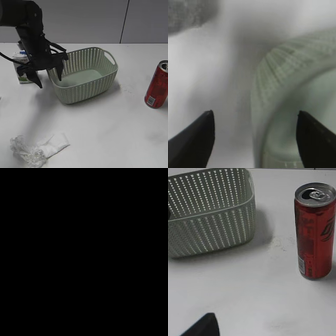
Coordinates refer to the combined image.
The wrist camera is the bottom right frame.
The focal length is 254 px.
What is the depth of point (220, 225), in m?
0.405
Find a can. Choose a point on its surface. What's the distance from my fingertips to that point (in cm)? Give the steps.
Where the fingertips would meet: at (285, 331), depth ≈ 12.1 cm
Can: at (315, 231), depth ≈ 32.3 cm
Forward = object depth - fingertip depth = 32.3 - 12.1 = 20.2 cm
Right of the fingertips ≈ 3.6 cm
Down from the fingertips ≈ -8.5 cm
Straight-line distance = √(forward² + right² + down²) = √(20.2² + 3.6² + (-8.5)²) = 22.2 cm
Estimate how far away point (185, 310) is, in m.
0.387
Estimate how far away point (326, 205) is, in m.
0.299
